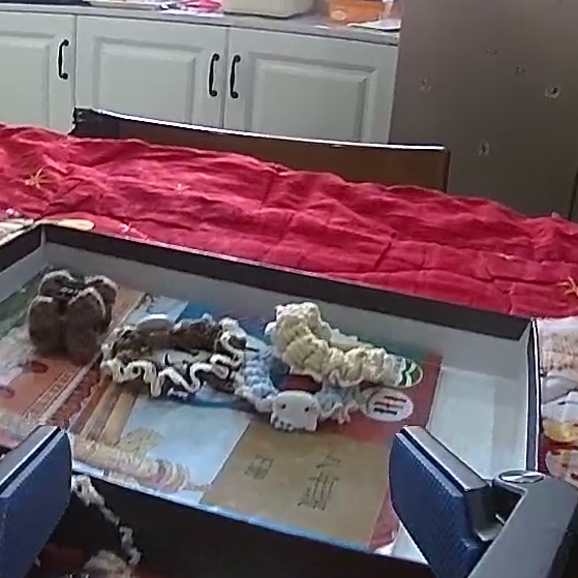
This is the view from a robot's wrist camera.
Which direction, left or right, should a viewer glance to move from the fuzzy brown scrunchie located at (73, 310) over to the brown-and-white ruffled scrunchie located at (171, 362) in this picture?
Right
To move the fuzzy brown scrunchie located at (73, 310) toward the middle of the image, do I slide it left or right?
Right
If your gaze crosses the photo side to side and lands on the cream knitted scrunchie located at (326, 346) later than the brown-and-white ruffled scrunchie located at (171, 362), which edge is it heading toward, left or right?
Right
